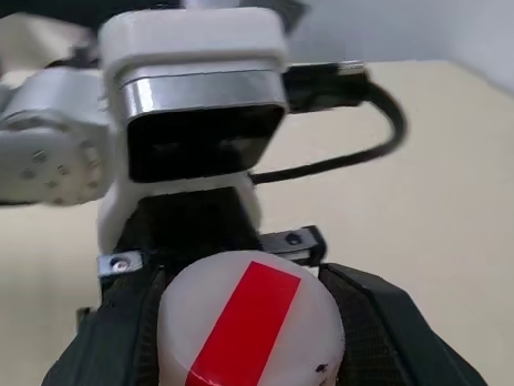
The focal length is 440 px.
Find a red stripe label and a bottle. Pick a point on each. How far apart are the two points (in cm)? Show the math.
Red stripe label: pixel (229, 364), depth ≈ 7.8 cm
Bottle: pixel (252, 331), depth ≈ 8.2 cm
Gap in the image plane ≈ 0.7 cm
Depth gap = 8.2 − 7.8 = 0.4 cm
Distance = √(gap in the image plane² + depth gap²) = √(0.7² + 0.4²) = 0.8 cm
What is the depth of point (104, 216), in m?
0.167
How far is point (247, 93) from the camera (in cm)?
10.7
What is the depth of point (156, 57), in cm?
10.4
